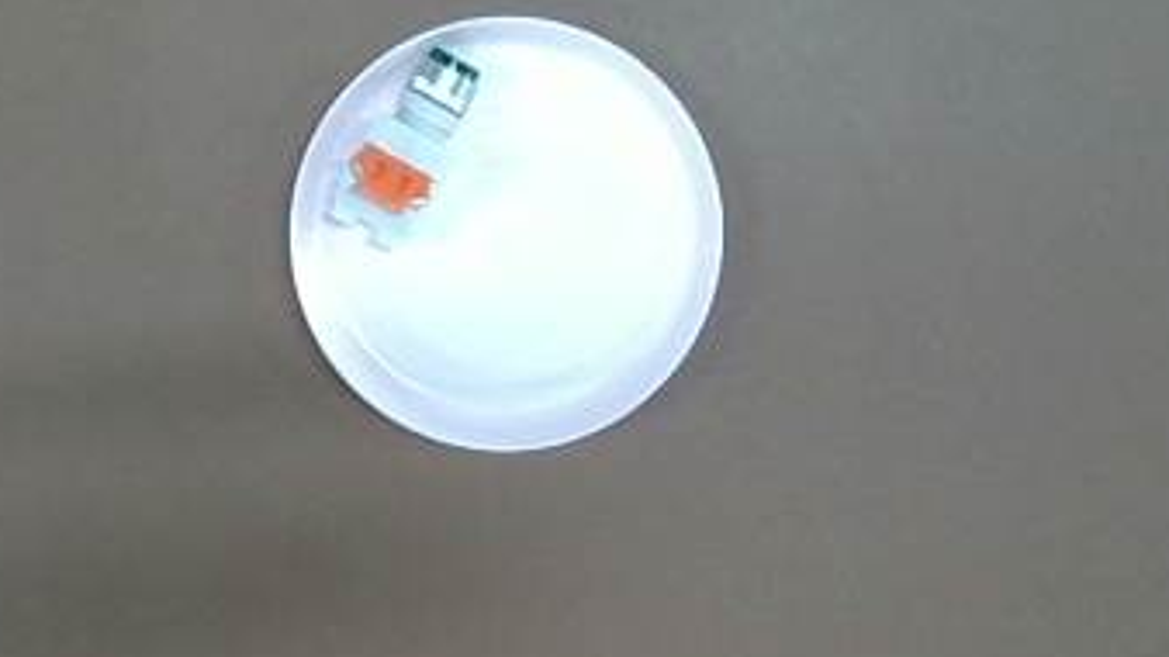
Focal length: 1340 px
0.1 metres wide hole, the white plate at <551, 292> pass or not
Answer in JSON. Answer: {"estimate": false}
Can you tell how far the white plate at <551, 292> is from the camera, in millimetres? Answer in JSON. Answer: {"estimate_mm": 588}
